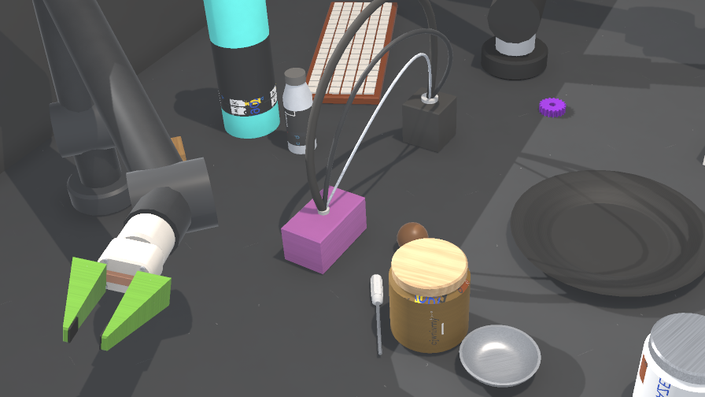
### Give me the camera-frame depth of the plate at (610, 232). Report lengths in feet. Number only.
3.6

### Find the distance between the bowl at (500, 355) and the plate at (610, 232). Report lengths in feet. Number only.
0.9

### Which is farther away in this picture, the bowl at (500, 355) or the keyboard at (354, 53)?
keyboard

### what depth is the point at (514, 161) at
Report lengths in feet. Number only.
4.1

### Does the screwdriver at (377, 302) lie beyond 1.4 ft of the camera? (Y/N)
Y

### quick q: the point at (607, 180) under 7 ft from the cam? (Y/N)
Y

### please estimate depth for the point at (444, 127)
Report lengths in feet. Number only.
4.2

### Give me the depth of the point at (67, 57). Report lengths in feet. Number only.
3.6

